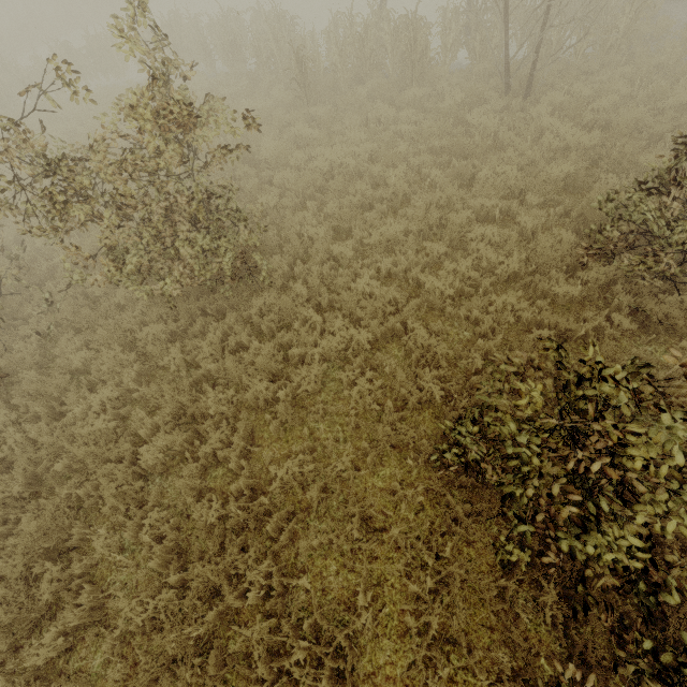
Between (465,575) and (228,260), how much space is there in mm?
5424

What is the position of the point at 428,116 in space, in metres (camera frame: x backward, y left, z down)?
(-10.04, -2.49, -6.64)

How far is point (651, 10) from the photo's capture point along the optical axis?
11.8 m

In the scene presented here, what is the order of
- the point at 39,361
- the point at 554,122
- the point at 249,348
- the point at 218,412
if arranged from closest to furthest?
1. the point at 218,412
2. the point at 249,348
3. the point at 39,361
4. the point at 554,122

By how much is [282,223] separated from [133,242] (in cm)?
338

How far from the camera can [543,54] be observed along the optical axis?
35.0ft

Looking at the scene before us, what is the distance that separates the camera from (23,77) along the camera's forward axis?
615 inches

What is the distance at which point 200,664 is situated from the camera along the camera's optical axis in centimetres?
388

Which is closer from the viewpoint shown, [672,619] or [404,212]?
[672,619]

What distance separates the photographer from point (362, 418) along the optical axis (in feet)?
17.5

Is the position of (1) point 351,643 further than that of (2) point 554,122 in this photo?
No

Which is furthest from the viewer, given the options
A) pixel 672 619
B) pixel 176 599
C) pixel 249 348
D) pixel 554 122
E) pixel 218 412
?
pixel 554 122

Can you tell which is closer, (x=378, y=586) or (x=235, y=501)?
(x=378, y=586)

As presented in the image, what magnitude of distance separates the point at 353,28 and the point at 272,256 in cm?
1075

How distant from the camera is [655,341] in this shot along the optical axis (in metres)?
5.32

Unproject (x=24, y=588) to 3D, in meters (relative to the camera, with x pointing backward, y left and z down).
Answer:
(-4.57, 4.25, 3.26)

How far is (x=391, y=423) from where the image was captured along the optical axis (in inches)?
200

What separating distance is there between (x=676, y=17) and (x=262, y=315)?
55.8ft

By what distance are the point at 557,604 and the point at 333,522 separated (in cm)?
266

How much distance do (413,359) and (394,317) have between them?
1098mm

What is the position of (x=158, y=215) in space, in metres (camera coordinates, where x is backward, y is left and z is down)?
(-4.88, 2.63, -1.82)

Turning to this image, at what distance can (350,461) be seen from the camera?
4984 mm

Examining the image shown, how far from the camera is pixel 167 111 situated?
4102 mm
